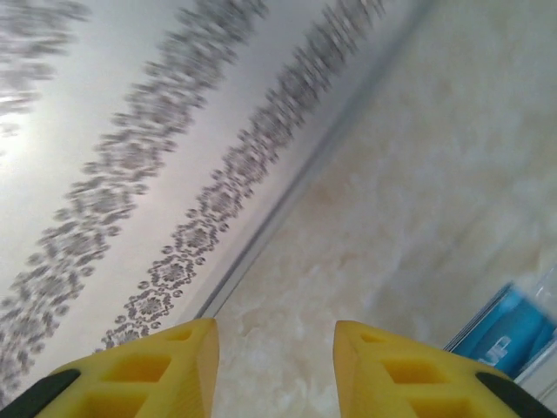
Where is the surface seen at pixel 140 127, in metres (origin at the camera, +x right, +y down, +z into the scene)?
(-0.139, -0.089, 0.359)

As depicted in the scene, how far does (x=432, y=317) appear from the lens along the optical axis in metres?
0.32

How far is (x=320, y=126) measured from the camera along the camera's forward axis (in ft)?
1.58

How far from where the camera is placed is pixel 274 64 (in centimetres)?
40.6

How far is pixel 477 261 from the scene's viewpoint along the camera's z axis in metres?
0.31

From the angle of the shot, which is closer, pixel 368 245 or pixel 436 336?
pixel 436 336

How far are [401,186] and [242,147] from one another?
0.650ft

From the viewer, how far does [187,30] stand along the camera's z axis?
33.9 centimetres

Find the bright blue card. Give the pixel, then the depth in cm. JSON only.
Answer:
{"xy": [513, 334], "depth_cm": 19.7}

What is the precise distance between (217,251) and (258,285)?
0.08m

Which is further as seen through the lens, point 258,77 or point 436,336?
point 258,77

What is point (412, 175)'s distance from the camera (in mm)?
377

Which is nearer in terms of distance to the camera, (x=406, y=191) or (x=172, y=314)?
(x=406, y=191)

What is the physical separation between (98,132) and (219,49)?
153mm

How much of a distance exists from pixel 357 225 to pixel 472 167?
0.13 metres

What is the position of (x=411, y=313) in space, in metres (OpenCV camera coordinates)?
(0.134, 0.098, 0.329)

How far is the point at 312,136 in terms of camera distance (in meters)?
0.48

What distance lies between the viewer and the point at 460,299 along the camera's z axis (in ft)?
1.01
